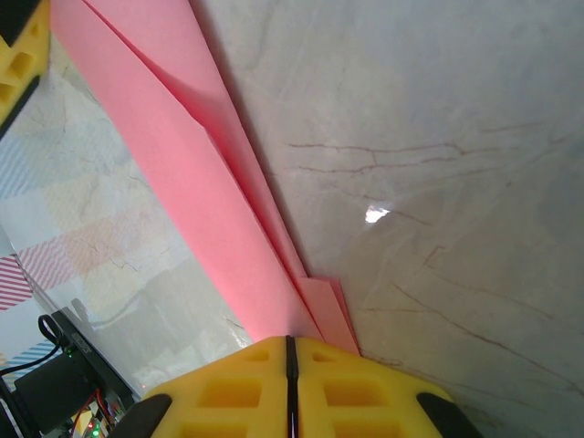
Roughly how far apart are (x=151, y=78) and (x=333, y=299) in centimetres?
6.9

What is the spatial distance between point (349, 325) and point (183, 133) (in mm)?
60

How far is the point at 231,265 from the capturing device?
98 millimetres

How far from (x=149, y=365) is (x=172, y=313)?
9.5 cm

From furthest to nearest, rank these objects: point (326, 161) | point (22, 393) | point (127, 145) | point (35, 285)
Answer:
point (35, 285) > point (22, 393) > point (127, 145) > point (326, 161)

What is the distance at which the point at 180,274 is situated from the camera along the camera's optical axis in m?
0.129

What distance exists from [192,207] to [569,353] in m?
0.086

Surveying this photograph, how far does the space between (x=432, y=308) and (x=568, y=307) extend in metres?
0.019

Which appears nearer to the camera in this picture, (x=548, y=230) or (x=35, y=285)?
(x=548, y=230)

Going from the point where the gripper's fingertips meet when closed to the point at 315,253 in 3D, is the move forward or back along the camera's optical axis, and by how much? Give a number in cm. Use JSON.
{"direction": "back", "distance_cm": 1.8}

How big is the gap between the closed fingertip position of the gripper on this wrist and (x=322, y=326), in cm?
1.7

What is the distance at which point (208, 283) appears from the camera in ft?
0.382

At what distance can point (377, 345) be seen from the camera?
0.073 meters

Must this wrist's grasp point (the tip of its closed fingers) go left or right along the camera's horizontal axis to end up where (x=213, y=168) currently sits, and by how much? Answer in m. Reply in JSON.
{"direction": "left", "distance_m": 0.019}

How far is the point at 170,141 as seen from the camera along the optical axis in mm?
94

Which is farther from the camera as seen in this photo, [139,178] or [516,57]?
[139,178]

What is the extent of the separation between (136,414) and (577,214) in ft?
0.224

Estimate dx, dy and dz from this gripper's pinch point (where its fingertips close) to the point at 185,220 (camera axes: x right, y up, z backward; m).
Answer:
(-0.032, 0.035, -0.014)

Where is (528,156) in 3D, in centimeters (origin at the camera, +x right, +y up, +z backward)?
(2.9, 0.8, -4.2)

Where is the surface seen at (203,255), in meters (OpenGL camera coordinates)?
(-0.026, -0.011, -0.109)

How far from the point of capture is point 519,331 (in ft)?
0.169

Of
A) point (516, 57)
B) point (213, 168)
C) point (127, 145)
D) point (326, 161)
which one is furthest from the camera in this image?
point (127, 145)

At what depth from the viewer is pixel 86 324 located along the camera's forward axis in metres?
0.338

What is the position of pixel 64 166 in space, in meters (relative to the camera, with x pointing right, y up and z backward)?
(-0.111, 0.027, -0.177)

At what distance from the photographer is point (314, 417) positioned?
0.183ft

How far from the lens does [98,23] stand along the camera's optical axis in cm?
9.6

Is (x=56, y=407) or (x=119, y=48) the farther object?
(x=56, y=407)
